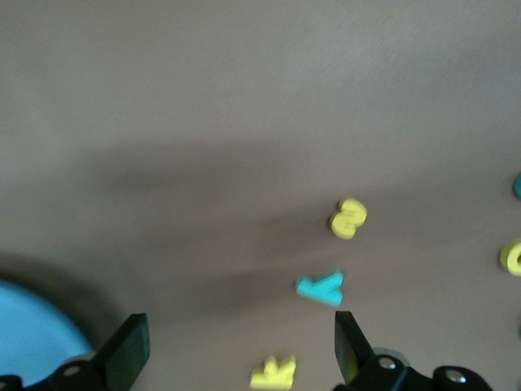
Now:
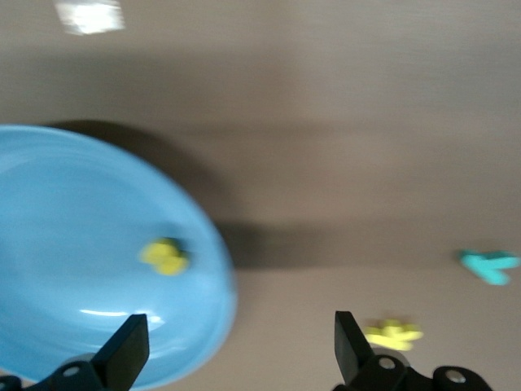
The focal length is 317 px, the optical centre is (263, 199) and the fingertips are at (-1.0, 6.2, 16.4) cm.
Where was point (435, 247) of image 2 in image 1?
[270, 284]
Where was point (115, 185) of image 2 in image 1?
out of view
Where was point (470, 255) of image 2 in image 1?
[302, 283]
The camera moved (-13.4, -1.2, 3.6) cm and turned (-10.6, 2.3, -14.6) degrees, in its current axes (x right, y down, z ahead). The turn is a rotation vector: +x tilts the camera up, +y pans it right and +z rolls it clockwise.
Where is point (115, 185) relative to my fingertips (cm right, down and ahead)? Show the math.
In image 1: out of view, so can't triangulate
Depth ≈ 18.3 cm
Right of the camera = (x − centre x) × depth ÷ focal length = (115 − 263) × 18.3 ÷ 317 = -8.5 cm
Down from the camera = (y − centre y) × depth ÷ focal length = (185 − 199) × 18.3 ÷ 317 = -0.8 cm
Offset = (right, down, depth) − fingertips = (-8.5, -0.8, 18.3) − (-1.0, 6.2, 16.4) = (-7.5, -7.0, 1.9) cm
Between the fingers? no
